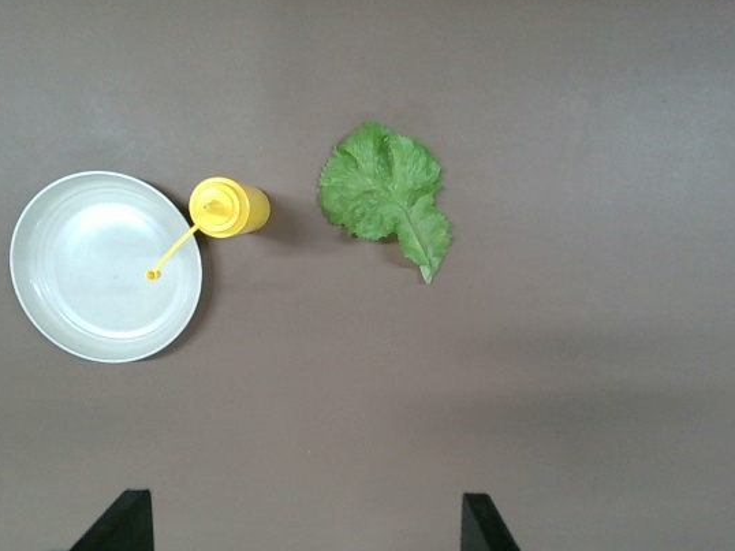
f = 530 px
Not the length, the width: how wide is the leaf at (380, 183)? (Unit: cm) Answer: 14.4 centimeters wide.
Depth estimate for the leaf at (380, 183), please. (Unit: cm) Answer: 54.2 centimeters from the camera.
